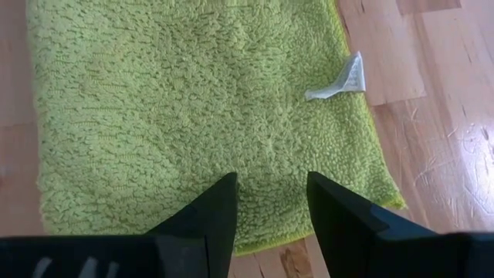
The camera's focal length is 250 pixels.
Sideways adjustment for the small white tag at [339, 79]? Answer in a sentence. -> Centering the tool tip on the small white tag at [339, 79] calls for a sideways translation of 0.036 m right.
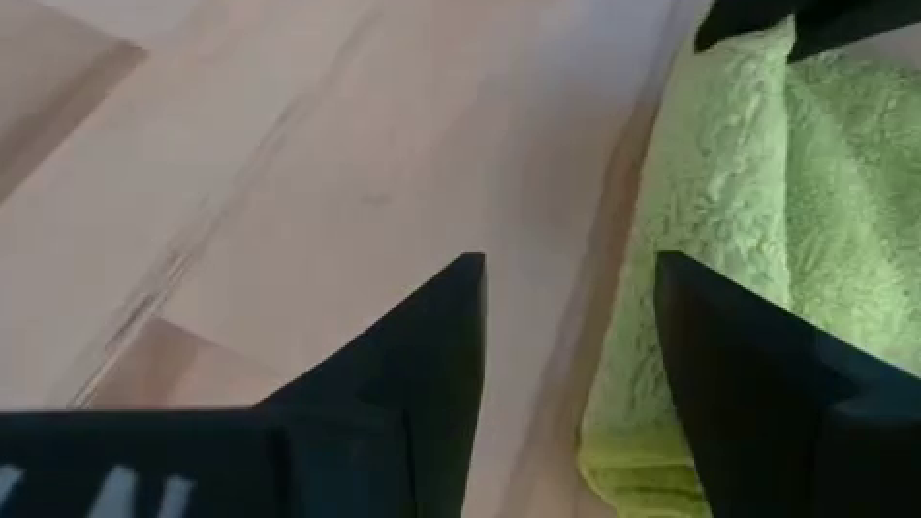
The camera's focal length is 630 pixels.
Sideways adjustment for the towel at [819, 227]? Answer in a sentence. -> Centering the tool tip on the towel at [819, 227] calls for a sideways translation of 0.072 m right.
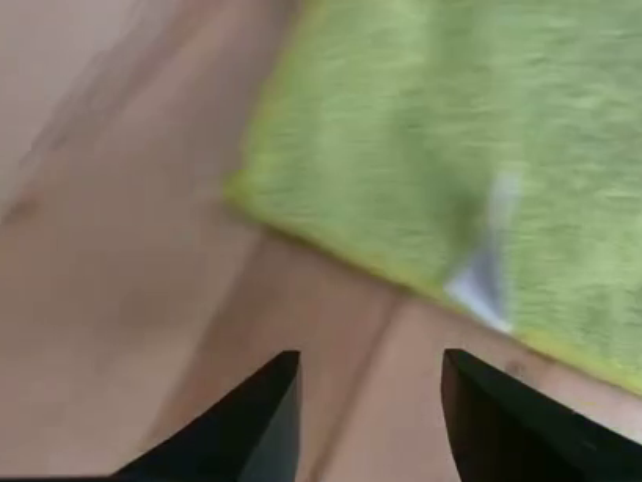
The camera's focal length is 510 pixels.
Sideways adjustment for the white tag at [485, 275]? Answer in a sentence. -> Centering the tool tip on the white tag at [485, 275] calls for a sideways translation of 0.033 m right.
